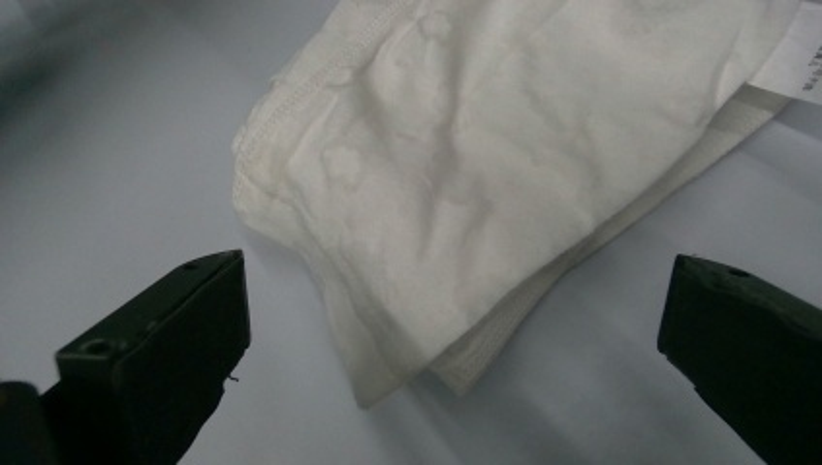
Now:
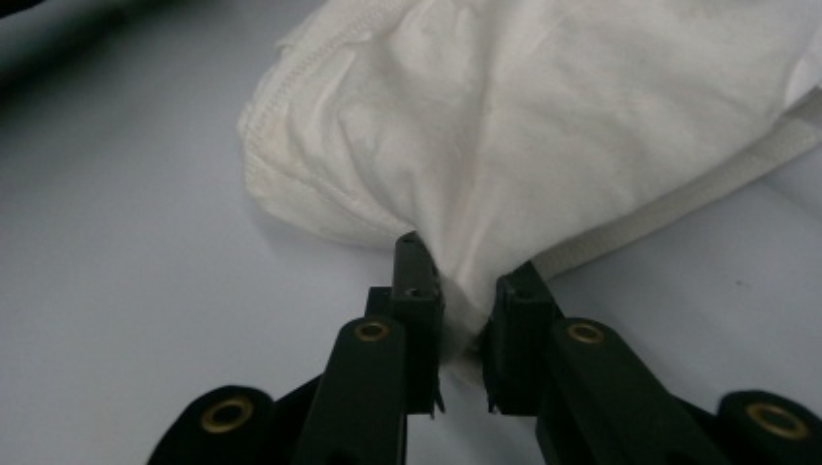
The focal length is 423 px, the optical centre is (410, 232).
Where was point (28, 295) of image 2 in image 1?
[72, 322]
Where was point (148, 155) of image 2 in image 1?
[169, 192]
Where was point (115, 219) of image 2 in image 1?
[143, 250]
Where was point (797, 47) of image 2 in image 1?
[719, 50]
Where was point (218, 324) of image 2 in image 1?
hidden
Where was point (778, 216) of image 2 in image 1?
[727, 200]
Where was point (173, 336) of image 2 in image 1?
hidden
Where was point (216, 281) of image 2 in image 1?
hidden
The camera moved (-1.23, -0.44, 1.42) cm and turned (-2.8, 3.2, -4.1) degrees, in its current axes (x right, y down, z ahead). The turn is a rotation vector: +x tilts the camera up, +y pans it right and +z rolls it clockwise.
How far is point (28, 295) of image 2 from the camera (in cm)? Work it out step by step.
Same point in image 1: (72, 322)
Lens distortion: small
Corrected for the turn = (72, 322) rotated by (2.8, -3.2, 4.1) degrees = (29, 278)
Shift in y = 278 − 295 = -17 px
Pixels from centre = 278 − 232 = 46 px
Depth = (focal length × move down − pixels from centre × move ahead) ÷ shift = (423 × (-0.44) − 46 × 1.42) ÷ (-17) = (-186.12 − 65.32) ÷ (-17) = -251.44 ÷ (-17) = 14.8 cm
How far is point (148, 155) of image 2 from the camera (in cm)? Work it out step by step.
Same point in image 1: (169, 192)
Lens distortion: small
Corrected for the turn = (169, 192) rotated by (2.8, -3.2, 4.1) degrees = (139, 151)
Shift in x = 139 − 148 = -9 px, too small to triangulate
Depth by eye ≈ 16.7 cm
